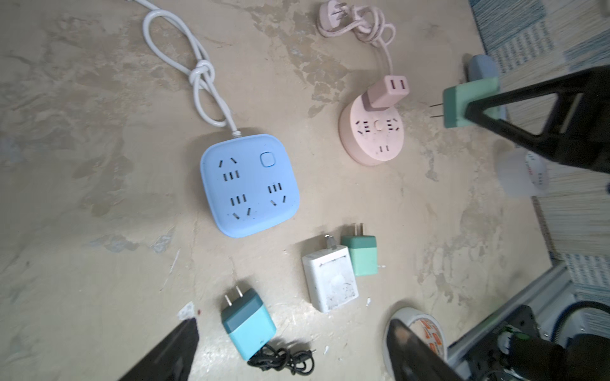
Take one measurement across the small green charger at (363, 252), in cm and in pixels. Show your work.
Actual span ≈ 5.3 cm
Opposite edges: (355, 234), (373, 274)
Span in pixels = sqrt((373 - 355)^2 + (274 - 234)^2) = 44 px
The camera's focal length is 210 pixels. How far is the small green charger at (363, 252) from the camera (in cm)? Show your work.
Depth = focal length * actual span / span in pixels = 210 * 5.3 / 44 = 25.3 cm
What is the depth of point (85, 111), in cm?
21.3
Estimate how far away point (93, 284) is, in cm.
19.3
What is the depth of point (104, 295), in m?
0.195
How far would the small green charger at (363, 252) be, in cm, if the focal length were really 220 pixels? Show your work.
Depth = focal length * actual span / span in pixels = 220 * 5.3 / 44 = 26.5 cm
